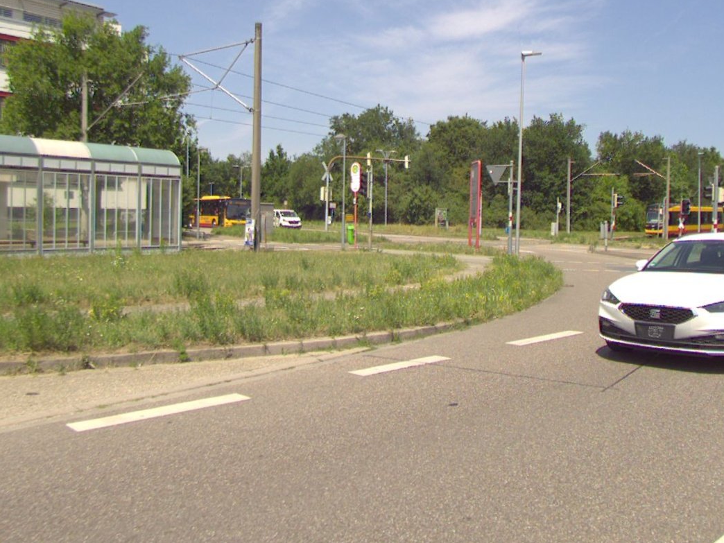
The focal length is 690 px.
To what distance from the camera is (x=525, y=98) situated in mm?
23368

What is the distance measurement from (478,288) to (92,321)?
6.70m

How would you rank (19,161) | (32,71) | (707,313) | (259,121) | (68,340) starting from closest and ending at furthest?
(68,340) < (707,313) < (19,161) < (259,121) < (32,71)

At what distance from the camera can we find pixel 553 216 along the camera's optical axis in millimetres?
79228

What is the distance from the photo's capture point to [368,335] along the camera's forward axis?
901 centimetres

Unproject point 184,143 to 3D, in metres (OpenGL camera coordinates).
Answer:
(-14.08, 9.71, -53.44)

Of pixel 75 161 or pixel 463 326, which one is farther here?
pixel 75 161

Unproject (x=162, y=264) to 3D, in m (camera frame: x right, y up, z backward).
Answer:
(-4.54, 0.14, -15.43)

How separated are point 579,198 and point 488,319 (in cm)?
5915

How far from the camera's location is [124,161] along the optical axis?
17930mm

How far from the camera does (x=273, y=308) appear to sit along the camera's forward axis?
9990 millimetres

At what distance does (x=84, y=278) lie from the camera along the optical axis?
12.4 m

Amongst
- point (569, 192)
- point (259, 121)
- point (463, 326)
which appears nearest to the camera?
point (463, 326)

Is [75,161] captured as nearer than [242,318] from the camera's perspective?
No

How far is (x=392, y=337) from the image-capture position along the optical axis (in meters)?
9.33

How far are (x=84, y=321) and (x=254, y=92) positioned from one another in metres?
15.5

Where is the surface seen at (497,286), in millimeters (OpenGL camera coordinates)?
(2587, -275, -13438)

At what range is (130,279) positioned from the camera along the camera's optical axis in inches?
493

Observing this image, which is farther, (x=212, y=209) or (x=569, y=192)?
(x=569, y=192)

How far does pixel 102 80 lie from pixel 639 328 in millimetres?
27481

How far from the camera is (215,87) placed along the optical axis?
78.2 feet

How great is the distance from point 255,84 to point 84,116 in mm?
14920

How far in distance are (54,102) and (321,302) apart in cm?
2446
